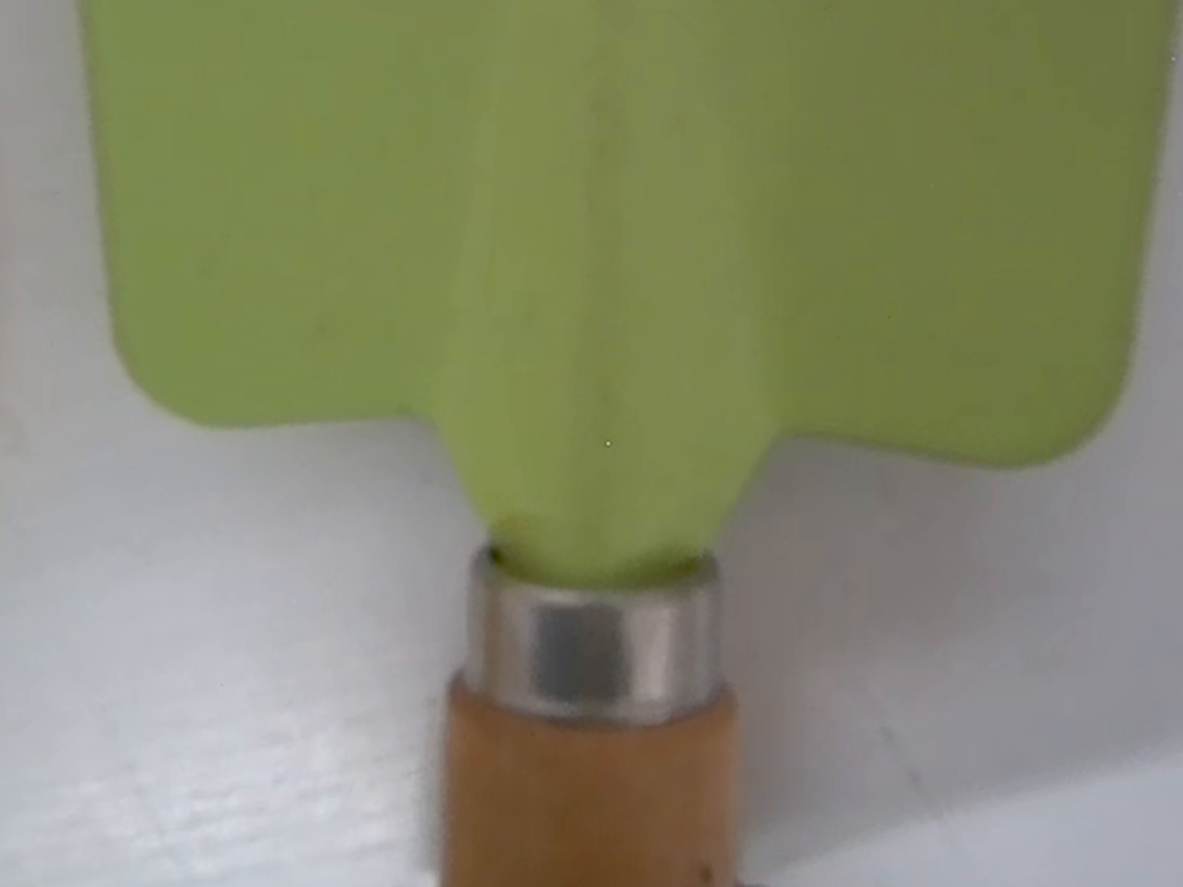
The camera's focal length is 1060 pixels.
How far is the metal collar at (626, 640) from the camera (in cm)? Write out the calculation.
Real span ≈ 1.8 cm
Endpoints: (468, 634), (722, 645)
Span in pixels = √((722 − 468)² + (645 − 634)²) = 254 px
Distance from the camera = focal length × real span ÷ span in pixels = 1060 × 1.8 ÷ 254 = 7.5 cm
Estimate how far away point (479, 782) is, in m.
0.07
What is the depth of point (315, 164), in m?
0.07
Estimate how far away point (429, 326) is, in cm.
7.4
